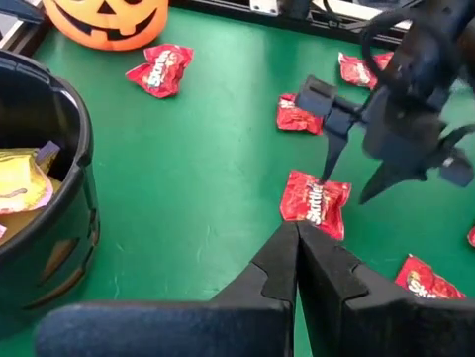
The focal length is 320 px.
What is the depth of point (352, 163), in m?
0.415
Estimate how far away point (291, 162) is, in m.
0.392
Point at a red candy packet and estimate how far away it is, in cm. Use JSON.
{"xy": [312, 202], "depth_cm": 35.2}
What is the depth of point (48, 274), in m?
0.184
